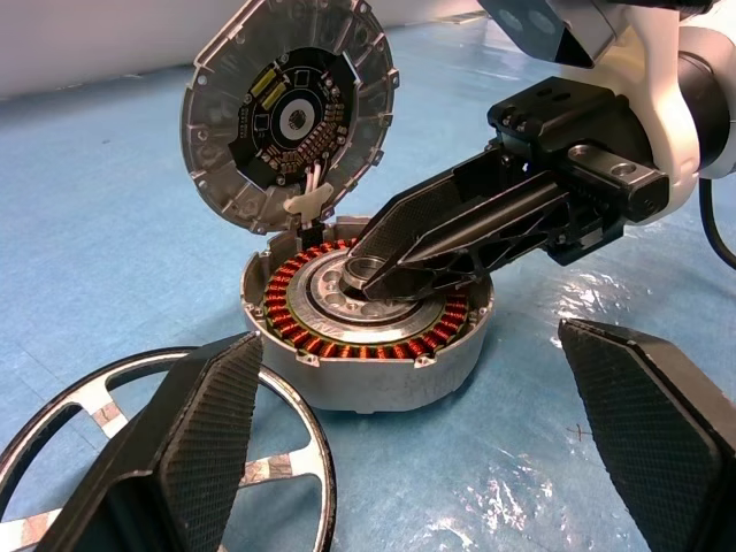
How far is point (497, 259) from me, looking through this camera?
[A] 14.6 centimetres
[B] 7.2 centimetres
A
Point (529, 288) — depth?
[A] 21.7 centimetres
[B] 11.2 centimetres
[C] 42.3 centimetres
A
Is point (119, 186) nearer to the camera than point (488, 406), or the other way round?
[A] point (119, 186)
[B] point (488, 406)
B
